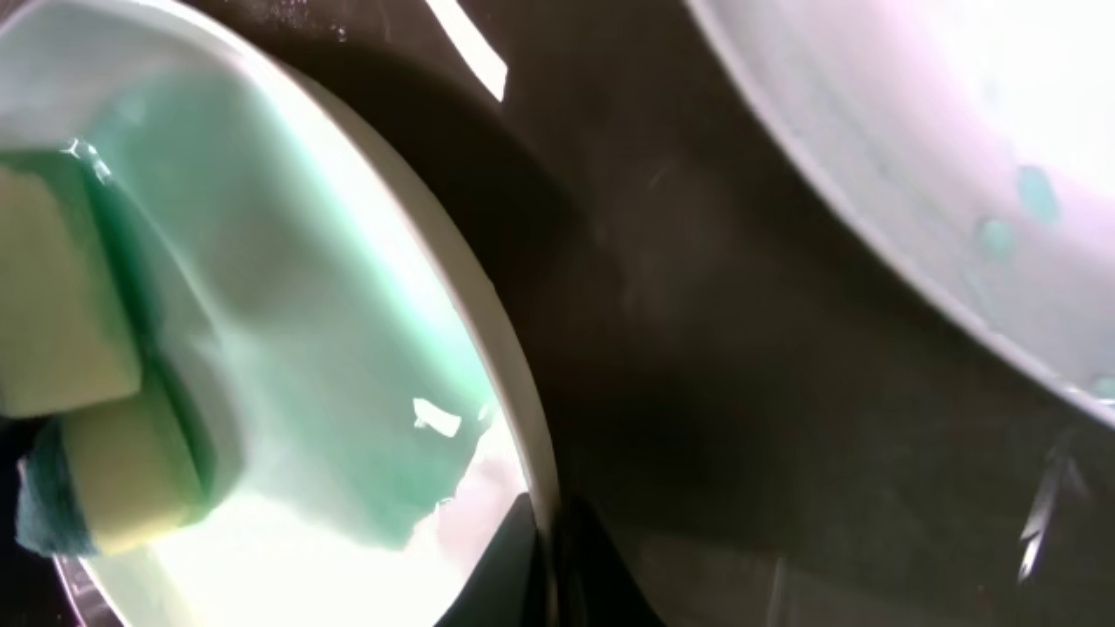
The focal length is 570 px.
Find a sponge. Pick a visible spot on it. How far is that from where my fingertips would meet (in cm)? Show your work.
Where the fingertips would meet: pixel (551, 519), depth: about 9.5 cm
Sponge: pixel (110, 493), depth: about 14.3 cm
Forward = object depth - fingertip depth = 14.3 - 9.5 = 4.8 cm
Right of the fingertips: about -11.3 cm
Down from the fingertips: about 1.2 cm
Straight-line distance = sqrt(forward^2 + right^2 + down^2) = sqrt(4.8^2 + (-11.3)^2 + 1.2^2) = 12.3 cm
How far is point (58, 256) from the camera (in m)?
0.135
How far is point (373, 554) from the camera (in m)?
0.131
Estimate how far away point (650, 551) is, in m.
0.103
